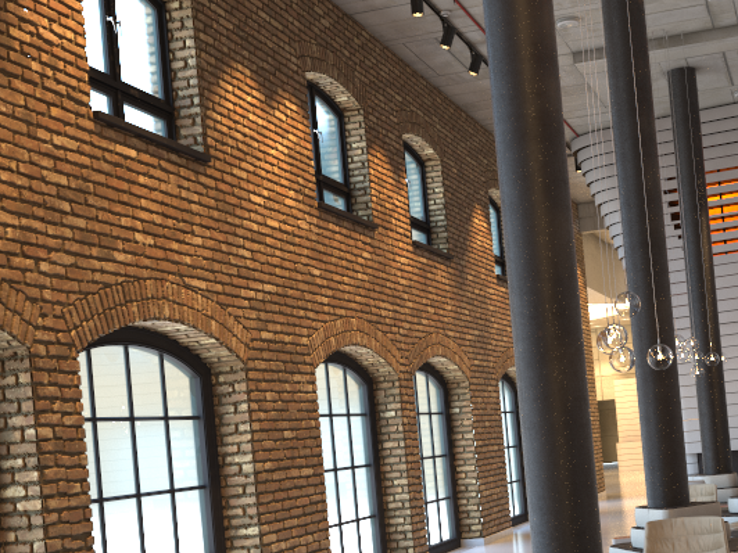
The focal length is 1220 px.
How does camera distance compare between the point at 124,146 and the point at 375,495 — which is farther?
the point at 375,495

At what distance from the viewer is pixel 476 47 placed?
1510 cm

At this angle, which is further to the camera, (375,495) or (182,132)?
(375,495)

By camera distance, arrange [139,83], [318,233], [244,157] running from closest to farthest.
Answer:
[139,83] → [244,157] → [318,233]

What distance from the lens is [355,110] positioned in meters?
13.8

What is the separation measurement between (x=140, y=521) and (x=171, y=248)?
2.04 metres

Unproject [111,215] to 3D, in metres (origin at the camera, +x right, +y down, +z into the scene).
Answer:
(-1.74, -0.40, 8.65)

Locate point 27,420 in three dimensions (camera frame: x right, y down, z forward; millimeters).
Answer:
(-2044, 877, 7533)

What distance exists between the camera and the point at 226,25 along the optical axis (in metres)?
10.8

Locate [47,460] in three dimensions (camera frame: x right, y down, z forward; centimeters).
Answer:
(-194, 113, 756)

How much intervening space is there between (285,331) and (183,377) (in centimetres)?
131

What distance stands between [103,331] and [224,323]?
1747 mm

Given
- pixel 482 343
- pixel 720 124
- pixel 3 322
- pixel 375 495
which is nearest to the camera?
pixel 3 322

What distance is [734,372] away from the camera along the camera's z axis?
60.4 ft

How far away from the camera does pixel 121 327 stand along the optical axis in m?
8.57

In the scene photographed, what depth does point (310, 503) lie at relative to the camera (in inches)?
436

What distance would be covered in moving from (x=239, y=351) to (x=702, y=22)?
7.69 m

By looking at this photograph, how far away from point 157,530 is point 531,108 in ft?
15.4

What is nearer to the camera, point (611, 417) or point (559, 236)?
point (559, 236)

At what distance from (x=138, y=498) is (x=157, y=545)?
431mm

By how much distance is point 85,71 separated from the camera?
28.4ft

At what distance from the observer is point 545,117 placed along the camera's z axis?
646cm

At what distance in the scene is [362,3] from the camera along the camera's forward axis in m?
13.4
